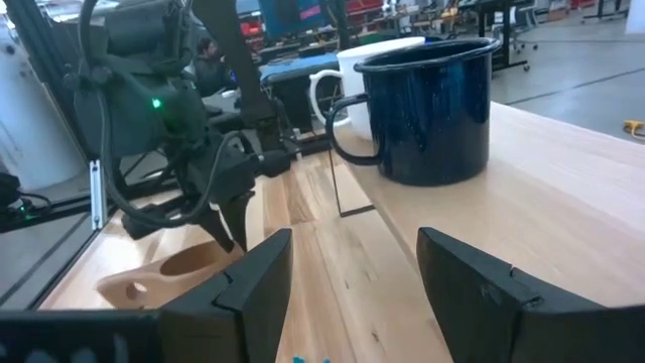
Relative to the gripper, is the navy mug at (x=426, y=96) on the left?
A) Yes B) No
B)
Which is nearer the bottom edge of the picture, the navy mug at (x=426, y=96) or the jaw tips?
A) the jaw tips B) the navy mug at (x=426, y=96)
A)
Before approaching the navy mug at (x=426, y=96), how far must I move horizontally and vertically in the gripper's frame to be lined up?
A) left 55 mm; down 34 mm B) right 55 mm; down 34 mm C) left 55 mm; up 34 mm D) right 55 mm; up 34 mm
D)
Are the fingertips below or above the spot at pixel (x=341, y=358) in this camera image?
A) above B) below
A)
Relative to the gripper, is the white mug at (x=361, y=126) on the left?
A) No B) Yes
A)
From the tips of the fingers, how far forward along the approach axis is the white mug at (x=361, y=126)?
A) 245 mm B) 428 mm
A)
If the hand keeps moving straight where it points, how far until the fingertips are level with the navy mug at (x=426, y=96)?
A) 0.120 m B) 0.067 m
A)
